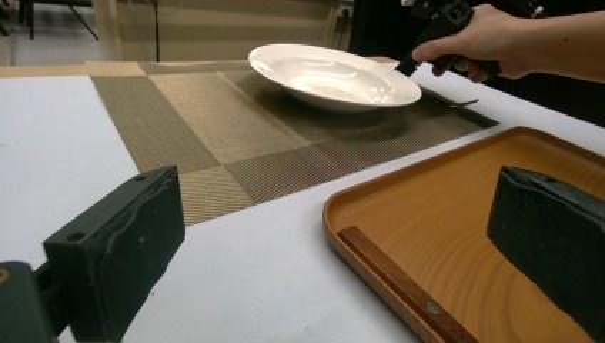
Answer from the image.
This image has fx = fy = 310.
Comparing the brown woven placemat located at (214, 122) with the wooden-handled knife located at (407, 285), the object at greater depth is the brown woven placemat.
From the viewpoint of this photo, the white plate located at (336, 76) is 447 millimeters away.
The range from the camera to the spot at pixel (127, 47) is 1336 millimeters.
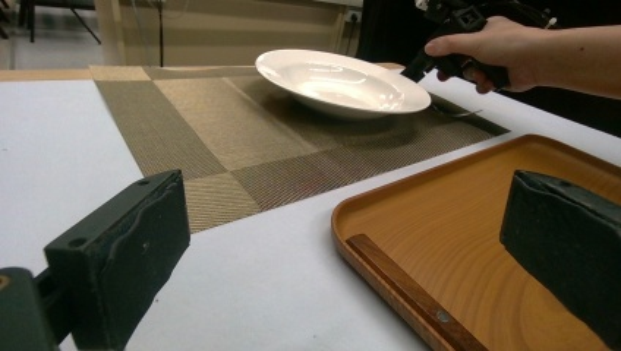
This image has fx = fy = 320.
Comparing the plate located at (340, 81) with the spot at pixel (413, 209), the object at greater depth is the plate located at (340, 81).
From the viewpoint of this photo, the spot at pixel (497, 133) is 424 millimeters away.
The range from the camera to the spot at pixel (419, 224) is 225 millimeters.
